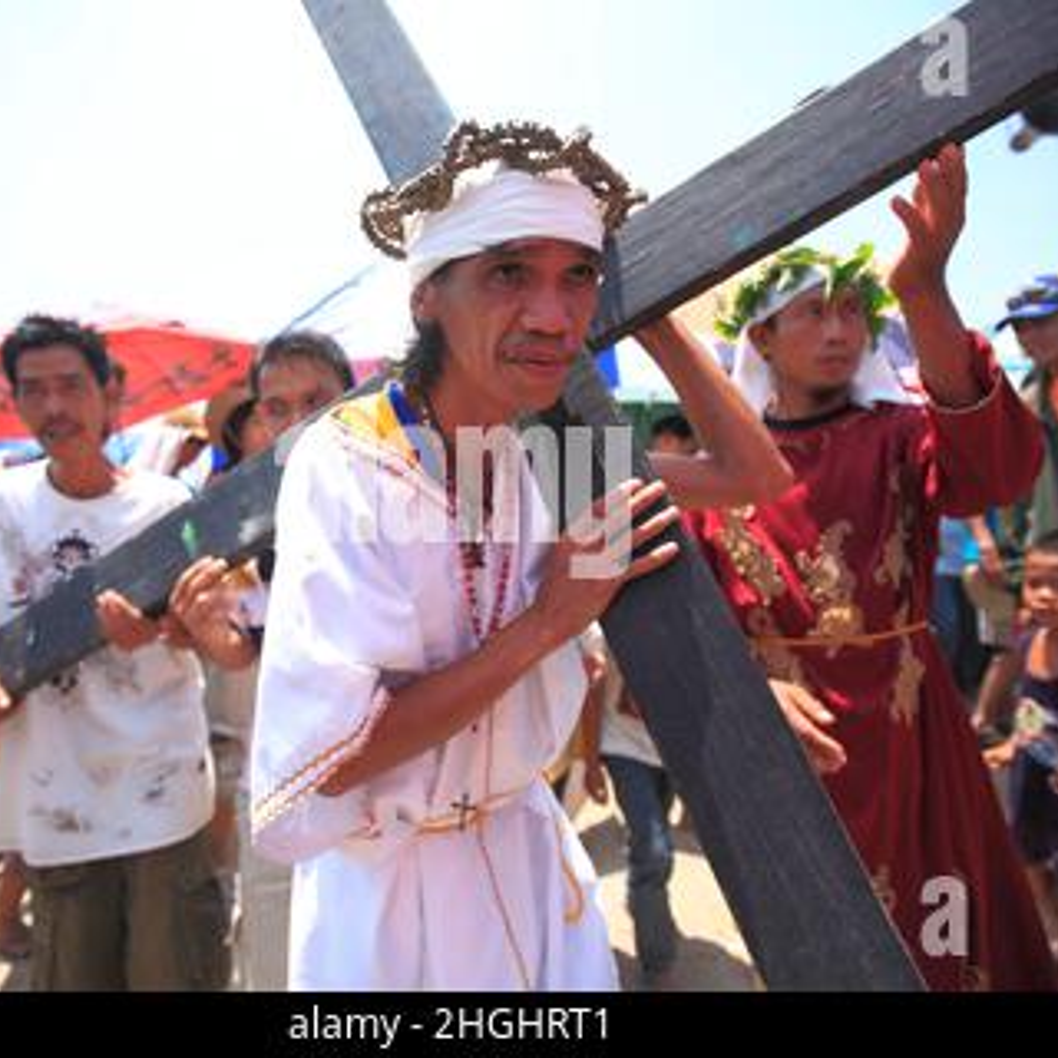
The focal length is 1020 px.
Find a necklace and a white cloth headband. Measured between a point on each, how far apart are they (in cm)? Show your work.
Necklace: pixel (474, 537), depth: about 107.5 cm
White cloth headband: pixel (500, 216), depth: about 100.3 cm
Offset across the image: about 31.8 cm
Depth offset = 107.5 - 100.3 = 7.2 cm
Straight-line distance = sqrt(offset across the image^2 + depth offset^2) = sqrt(31.8^2 + 7.2^2) = 32.6 cm
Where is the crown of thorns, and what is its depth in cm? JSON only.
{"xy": [494, 150], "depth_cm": 102.6}
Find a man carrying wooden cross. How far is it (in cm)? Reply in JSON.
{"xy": [457, 593], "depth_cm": 105.9}
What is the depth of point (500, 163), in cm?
102.6
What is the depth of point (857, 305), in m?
1.607
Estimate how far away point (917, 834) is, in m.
1.451
